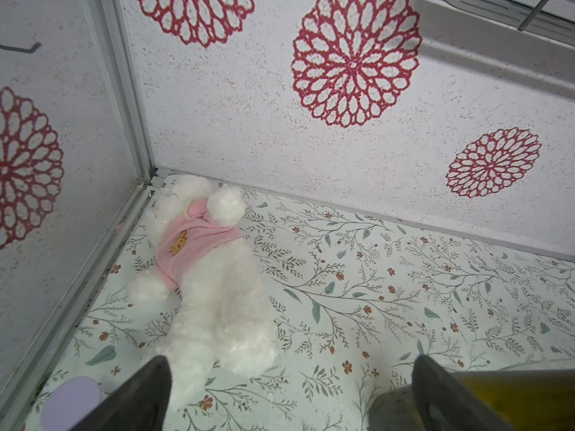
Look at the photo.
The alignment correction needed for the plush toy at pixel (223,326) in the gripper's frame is 8 cm left and 13 cm down.
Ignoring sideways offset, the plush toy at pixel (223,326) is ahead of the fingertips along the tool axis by 14 cm.
